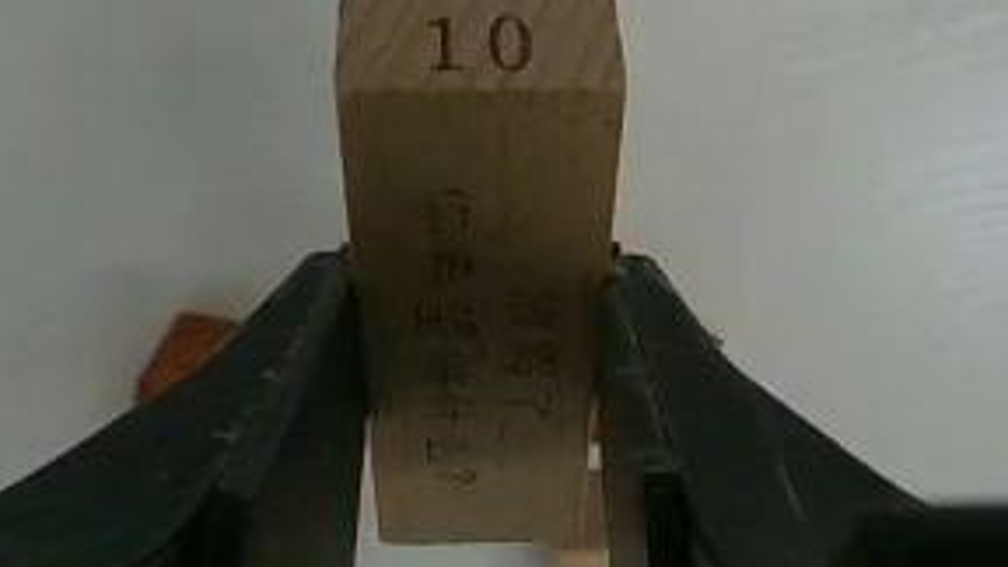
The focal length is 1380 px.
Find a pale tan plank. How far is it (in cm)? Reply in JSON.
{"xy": [481, 225], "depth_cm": 12.6}
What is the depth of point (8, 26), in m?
0.272
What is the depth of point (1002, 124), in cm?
26.7
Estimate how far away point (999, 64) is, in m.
0.263
